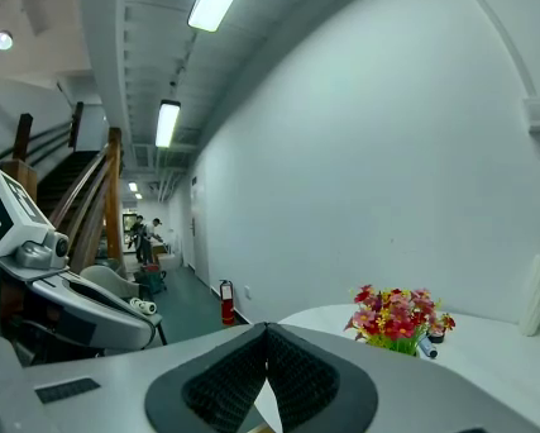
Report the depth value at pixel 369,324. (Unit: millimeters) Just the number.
234
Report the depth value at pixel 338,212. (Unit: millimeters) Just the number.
846
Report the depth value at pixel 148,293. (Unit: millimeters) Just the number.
1241
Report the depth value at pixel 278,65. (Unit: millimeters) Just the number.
1215
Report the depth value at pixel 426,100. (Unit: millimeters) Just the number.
499
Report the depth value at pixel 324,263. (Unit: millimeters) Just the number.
915
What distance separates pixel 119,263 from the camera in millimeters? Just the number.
1857
